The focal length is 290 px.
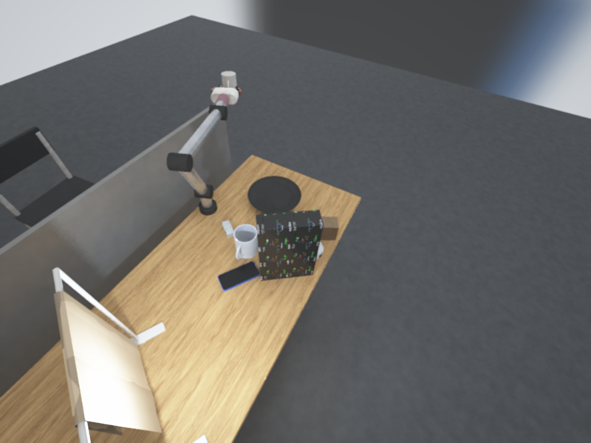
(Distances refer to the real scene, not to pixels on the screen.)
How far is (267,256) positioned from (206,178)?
76.1cm

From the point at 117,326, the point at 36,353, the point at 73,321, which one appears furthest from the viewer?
the point at 36,353

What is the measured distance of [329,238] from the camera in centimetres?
117.2

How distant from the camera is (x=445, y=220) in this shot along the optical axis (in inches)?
101.26

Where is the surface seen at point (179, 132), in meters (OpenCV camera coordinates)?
(-0.488, -0.373, 1.197)

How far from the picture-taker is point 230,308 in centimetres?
97.9

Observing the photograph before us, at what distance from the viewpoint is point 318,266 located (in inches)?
43.45

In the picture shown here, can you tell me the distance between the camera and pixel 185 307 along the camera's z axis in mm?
971

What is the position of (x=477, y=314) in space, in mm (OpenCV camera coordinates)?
(1286, 660, 2018)

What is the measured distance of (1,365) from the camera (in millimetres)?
909

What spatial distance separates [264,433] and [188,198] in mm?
1304

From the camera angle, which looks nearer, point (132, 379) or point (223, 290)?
point (132, 379)

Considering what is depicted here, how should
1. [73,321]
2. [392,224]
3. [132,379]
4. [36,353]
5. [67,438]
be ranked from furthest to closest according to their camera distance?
1. [392,224]
2. [36,353]
3. [67,438]
4. [132,379]
5. [73,321]

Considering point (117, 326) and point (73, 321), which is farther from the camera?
point (117, 326)

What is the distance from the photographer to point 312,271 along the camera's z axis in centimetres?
105.2

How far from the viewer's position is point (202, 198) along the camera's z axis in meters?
1.167

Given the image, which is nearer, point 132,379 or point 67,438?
point 132,379

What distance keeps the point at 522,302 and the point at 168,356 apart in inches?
94.56

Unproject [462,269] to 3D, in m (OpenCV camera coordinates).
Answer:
(1.311, 0.381, 2.249)

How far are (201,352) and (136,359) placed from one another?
0.656 ft

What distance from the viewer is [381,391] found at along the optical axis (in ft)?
5.513

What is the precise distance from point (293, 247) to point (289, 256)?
0.170 feet

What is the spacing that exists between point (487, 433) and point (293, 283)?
1521 millimetres
